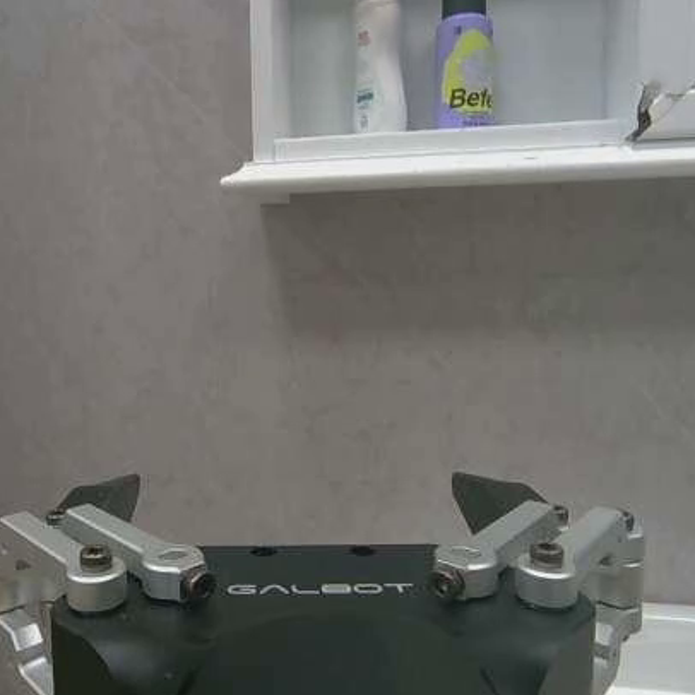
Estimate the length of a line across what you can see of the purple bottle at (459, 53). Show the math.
Real span ≈ 4.3 cm
Edges: (437, 53), (493, 53)
Apparent span = 493 − 437 = 56 px
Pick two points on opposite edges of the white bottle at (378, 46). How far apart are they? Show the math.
Real span ≈ 3.5 cm
Edges: (356, 46), (399, 46)
Apparent span = 399 − 356 = 43 px
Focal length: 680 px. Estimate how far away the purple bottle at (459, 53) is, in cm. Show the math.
Depth = focal length × real span / apparent span = 680 × 4.3 / 56 = 52.2 cm
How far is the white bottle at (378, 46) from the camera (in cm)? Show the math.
Depth = focal length × real span / apparent span = 680 × 3.5 / 43 = 55.3 cm
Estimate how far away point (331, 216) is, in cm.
61.3
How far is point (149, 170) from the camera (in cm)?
65.5
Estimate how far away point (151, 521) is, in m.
0.695
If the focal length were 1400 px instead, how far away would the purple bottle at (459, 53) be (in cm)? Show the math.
Depth = focal length × real span / apparent span = 1400 × 4.3 / 56 = 107.5 cm
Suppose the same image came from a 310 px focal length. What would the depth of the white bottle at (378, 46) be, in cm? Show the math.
Depth = focal length × real span / apparent span = 310 × 3.5 / 43 = 25.2 cm
